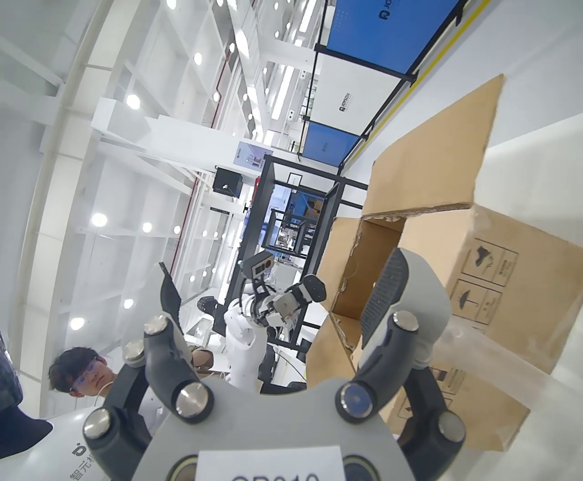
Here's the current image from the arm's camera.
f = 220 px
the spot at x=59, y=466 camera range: 28.2 cm
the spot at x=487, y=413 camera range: 20.5 cm
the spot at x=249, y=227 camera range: 95.6 cm
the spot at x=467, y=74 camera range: 142.2 cm
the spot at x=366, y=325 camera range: 9.1 cm
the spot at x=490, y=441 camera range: 21.0 cm
